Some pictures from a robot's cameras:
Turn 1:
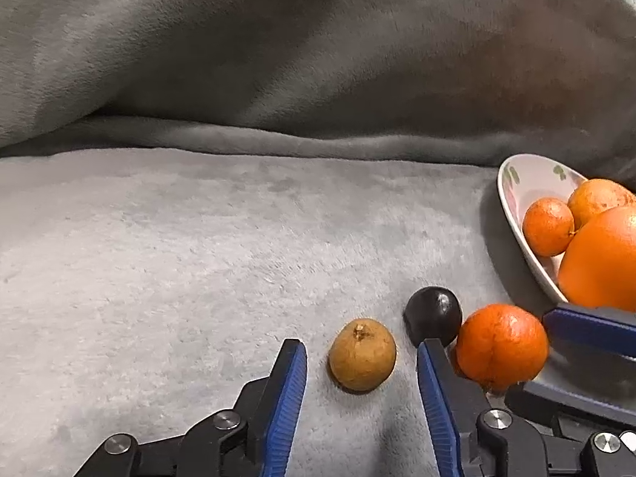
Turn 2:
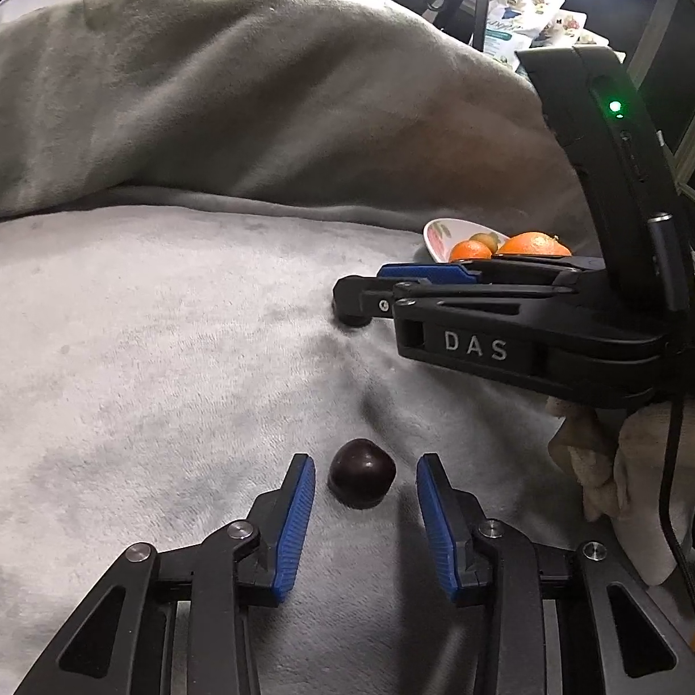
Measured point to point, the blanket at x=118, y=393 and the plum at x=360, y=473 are 105 mm apart.
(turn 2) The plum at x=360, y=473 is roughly 23 mm across.
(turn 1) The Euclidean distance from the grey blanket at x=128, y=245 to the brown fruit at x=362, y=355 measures 111 mm.
